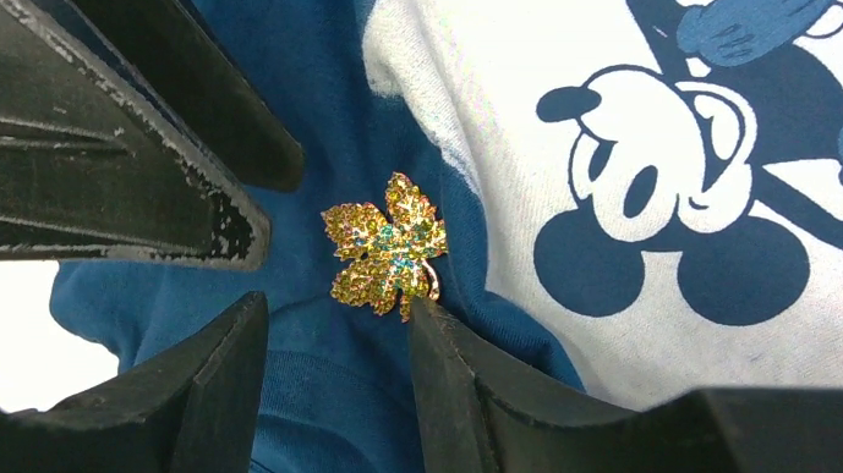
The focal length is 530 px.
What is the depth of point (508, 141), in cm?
14.9
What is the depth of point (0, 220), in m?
0.107
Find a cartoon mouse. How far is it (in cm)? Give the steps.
Location: (684, 136)
Endpoints: (700, 314), (707, 5)
Span in the image = sqrt((707 - 700)^2 + (314 - 5)^2) = 309 px
Real span ≈ 7.5 cm
Depth = focal length * real span / span in the image = 530 * 7.5 / 309 = 12.9 cm
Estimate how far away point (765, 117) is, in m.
0.123
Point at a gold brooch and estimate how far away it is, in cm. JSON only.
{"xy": [388, 247], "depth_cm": 16.0}
